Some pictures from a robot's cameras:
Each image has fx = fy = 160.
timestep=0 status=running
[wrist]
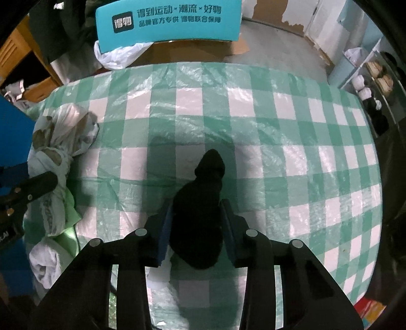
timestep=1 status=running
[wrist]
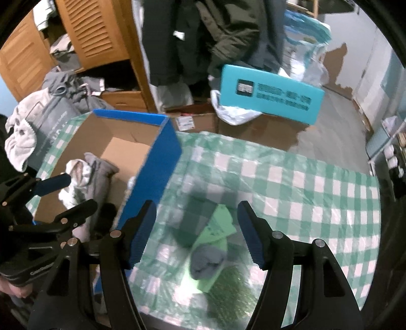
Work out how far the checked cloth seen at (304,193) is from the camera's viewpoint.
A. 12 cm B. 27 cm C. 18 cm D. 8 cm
B
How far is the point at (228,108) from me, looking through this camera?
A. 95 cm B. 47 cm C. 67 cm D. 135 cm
B
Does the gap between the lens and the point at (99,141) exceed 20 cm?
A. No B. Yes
B
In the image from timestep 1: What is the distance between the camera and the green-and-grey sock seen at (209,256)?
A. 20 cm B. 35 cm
A
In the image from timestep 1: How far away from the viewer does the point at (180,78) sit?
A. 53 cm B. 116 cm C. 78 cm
A
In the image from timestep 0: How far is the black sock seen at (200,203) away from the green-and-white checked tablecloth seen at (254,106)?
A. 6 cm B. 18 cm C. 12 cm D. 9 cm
C
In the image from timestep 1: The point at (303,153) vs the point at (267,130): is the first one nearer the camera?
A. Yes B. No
B
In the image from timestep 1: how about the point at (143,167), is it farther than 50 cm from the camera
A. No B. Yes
A
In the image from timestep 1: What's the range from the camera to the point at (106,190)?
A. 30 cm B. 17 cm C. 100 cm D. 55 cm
A
